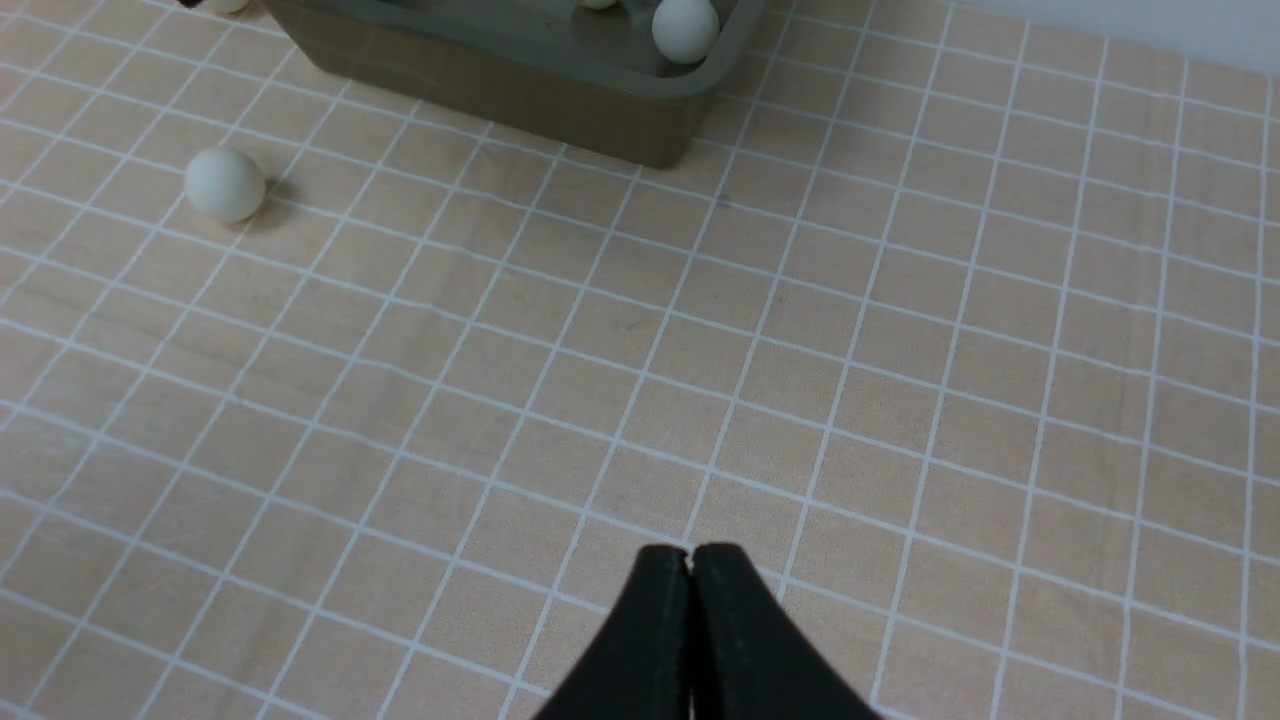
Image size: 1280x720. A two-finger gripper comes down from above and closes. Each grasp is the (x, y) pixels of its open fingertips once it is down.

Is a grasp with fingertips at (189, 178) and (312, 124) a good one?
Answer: No

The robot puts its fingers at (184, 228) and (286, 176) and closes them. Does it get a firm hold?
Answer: Yes

